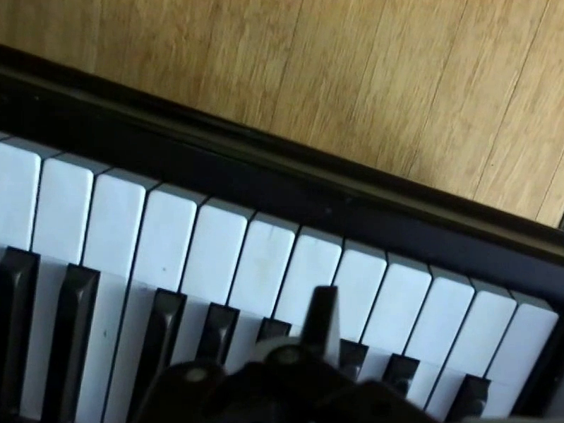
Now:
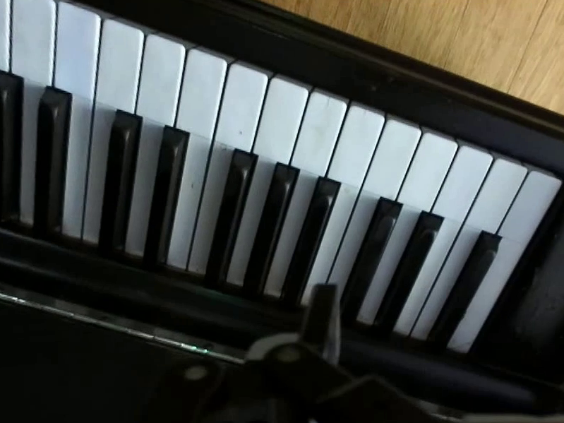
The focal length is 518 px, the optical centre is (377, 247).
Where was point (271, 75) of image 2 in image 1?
[202, 200]
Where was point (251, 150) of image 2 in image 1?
[178, 289]
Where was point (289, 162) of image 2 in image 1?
[226, 302]
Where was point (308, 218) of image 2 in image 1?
hidden
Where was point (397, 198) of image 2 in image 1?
[360, 339]
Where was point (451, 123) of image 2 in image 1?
[422, 248]
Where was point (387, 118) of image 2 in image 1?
[344, 247]
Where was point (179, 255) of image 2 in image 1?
[90, 418]
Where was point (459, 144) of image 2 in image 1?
[433, 274]
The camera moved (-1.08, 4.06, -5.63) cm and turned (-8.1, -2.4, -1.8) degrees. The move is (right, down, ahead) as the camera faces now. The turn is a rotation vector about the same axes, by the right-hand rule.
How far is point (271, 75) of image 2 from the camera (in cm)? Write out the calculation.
Match in image 1: (202, 200)
Lens distortion: small
With the camera's turn undone = (202, 200) rotated by (8.1, 2.4, 1.8) degrees = (225, 121)
Parallax in x = 225 - 271 = -46 px
Pixels from centre = 225 - 377 = -152 px
Depth = (focal length * move right - pixels from centre * move ahead) / parallax = (518 * (-1.08) - (-152) * (-5.63)) / (-46) = (-559.44 - 855.76) / (-46) = -1415.2 / (-46) = 30.8 cm
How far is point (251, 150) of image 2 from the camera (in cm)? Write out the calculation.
Match in image 1: (178, 289)
Lens distortion: small
With the camera's turn undone = (178, 289) rotated by (8.1, 2.4, 1.8) degrees = (203, 210)
Parallax in y = 210 - 150 = 60 px
Pixels from centre = 210 - 247 = -37 px
Depth = (focal length * move down - pixels from centre * move ahead) / parallax = (518 * 4.06 - (-37) * (-5.63)) / 60 = (2103.08 - 208.31) / 60 = 1894.77 / 60 = 31.6 cm
